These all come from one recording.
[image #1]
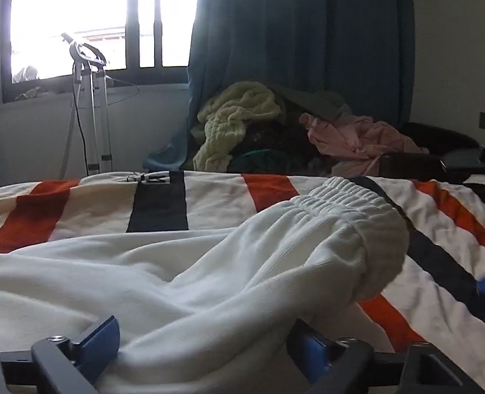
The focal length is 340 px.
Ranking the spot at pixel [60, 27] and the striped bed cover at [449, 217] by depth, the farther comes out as the spot at pixel [60, 27].
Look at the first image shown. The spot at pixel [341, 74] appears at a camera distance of 1.88 m.
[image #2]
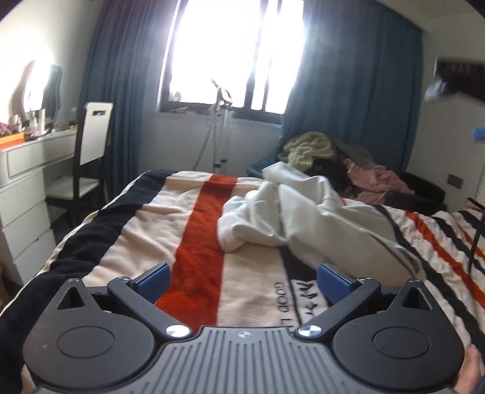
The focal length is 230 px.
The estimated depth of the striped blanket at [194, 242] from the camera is 0.46 m.
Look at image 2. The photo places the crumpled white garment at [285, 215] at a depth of 0.52 m.
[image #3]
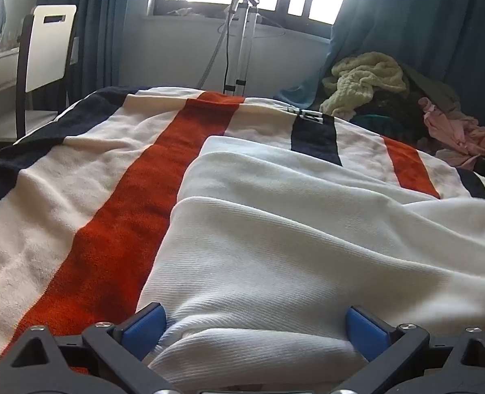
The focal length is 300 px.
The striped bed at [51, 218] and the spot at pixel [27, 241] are 0.03 m apart.
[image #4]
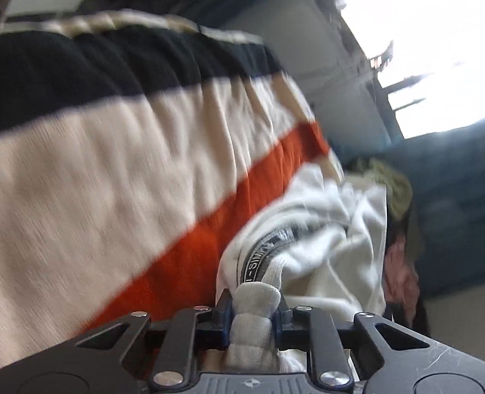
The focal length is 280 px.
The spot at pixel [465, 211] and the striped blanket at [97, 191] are 2.30 m apart.
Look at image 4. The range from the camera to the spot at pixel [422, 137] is 1.57 m.
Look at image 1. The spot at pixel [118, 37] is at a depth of 1.71 m.
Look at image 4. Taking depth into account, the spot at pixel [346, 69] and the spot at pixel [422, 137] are 0.66 m apart.
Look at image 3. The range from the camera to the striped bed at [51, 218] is 0.25 m.
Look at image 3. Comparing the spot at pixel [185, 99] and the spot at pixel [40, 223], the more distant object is the spot at pixel [185, 99].
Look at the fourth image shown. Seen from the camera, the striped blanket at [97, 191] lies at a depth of 0.18 m.
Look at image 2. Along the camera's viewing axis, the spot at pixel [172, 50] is 1.66 m out.
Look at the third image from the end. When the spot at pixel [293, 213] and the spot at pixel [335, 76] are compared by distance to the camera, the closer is the spot at pixel [293, 213].
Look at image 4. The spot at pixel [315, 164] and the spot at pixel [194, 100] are 0.39 m apart.
